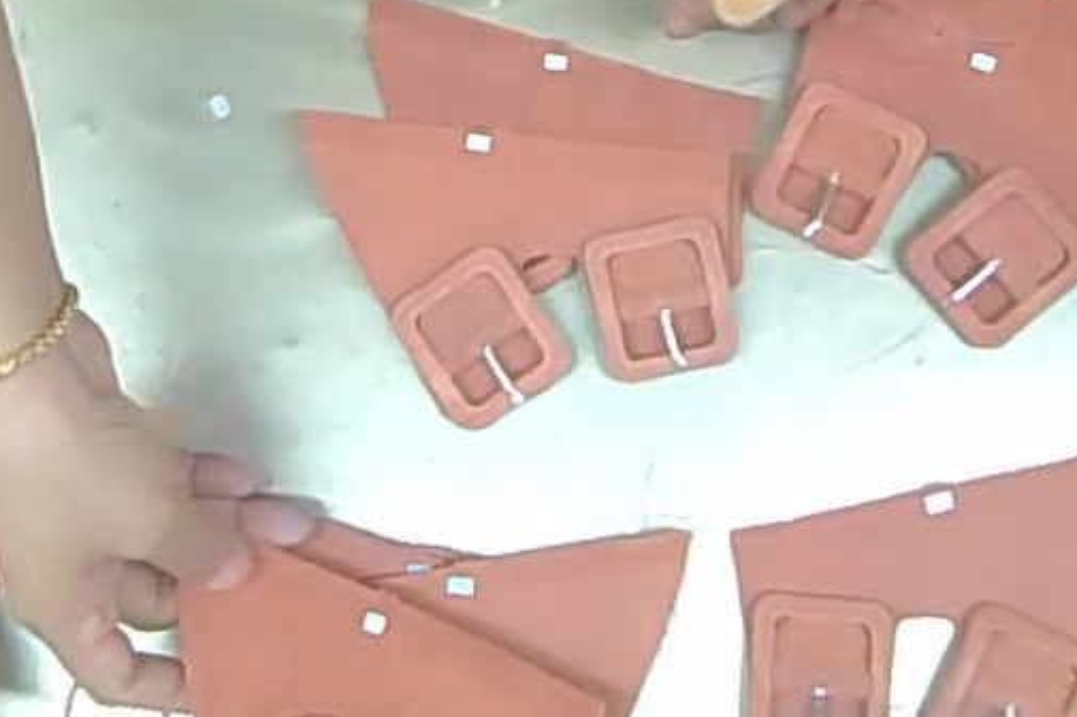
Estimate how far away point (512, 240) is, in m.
0.47
